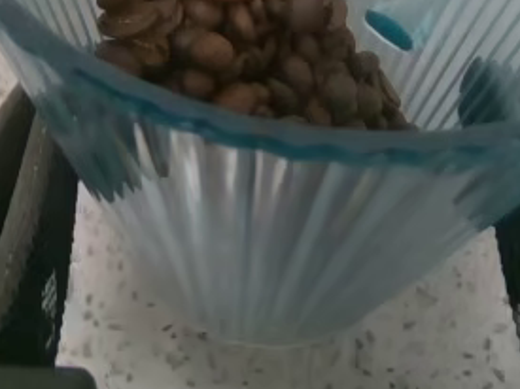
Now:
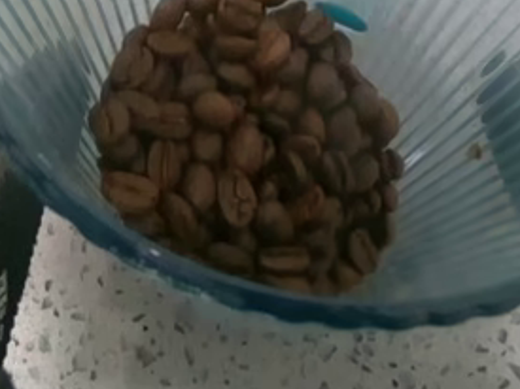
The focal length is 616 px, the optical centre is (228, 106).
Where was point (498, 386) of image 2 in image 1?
[482, 387]
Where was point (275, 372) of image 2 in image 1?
[286, 375]
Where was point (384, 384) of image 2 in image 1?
[382, 386]
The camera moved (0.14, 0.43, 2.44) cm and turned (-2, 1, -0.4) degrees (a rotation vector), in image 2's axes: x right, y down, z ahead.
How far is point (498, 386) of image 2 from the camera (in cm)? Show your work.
In image 1: (482, 387)
Lens distortion: small
Corrected for the turn = (482, 387) rotated by (2, -1, 0.4) degrees = (464, 361)
Shift in x = 464 - 498 = -34 px
Pixels from centre = 464 - 228 = 236 px
Depth = (focal length · move right - pixels from centre · move ahead) / shift = (616 · 0.14 - 236 · 2.44) / (-34) = (86.24 - 575.84) / (-34) = -489.6 / (-34) = 14.4 cm
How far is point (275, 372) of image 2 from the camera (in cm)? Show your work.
In image 1: (286, 375)
Lens distortion: small
Corrected for the turn = (286, 375) rotated by (2, -1, 0.4) degrees = (273, 350)
Shift in y = 350 - 372 = -22 px
Pixels from centre = 350 - 106 = 244 px
Depth = (focal length · move down - pixels from centre · move ahead) / shift = (616 · 0.43 - 244 · 2.44) / (-22) = (264.88 - 595.36) / (-22) = -330.48 / (-22) = 15.0 cm
